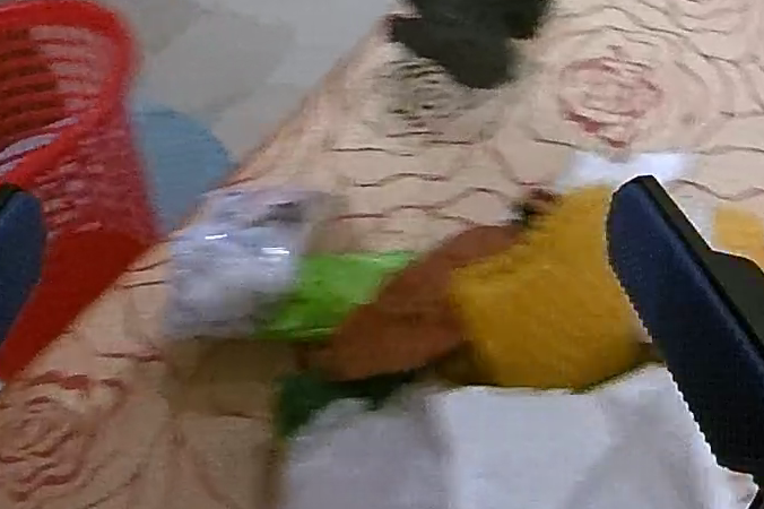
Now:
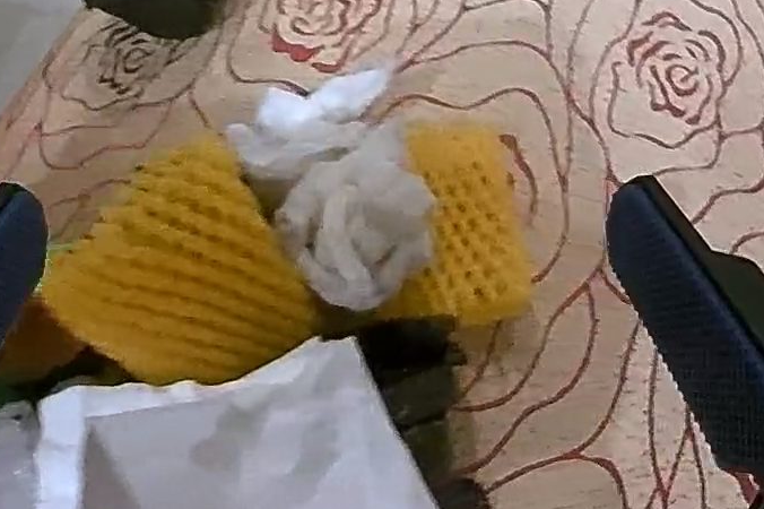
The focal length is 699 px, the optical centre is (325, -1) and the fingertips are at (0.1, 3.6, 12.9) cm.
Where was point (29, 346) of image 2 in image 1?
[353, 347]
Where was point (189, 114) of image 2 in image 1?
[490, 159]
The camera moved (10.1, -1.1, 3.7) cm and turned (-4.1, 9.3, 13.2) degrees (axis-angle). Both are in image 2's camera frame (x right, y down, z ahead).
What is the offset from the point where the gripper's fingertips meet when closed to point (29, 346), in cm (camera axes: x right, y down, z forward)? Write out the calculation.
In image 1: (353, 347)
Lens distortion: too large to triangulate
Estimated depth ≈ 18.3 cm
Right of the camera ≈ -9.1 cm
Down from the camera ≈ 10.7 cm
From the fingertips = (right, down, depth) − fingertips = (-9.1, 10.7, 18.3) − (0.1, 3.6, 12.9) = (-9.2, 7.1, 5.4) cm
Is that point where the fingertips would close? no
